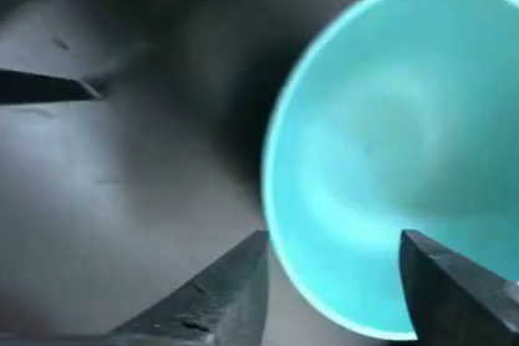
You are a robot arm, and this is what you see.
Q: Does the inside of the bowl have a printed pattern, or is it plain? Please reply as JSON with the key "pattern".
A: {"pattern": "plain"}
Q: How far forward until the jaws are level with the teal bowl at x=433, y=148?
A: 13.0 centimeters.
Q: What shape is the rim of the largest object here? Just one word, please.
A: Round
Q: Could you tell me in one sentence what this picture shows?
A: A teal bowl sits on a dark grey surface, seen from above with the dark gripper fingers at the bottom edge of the view.
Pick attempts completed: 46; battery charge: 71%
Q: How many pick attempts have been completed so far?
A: So far, 46 pick attempts have been completed.
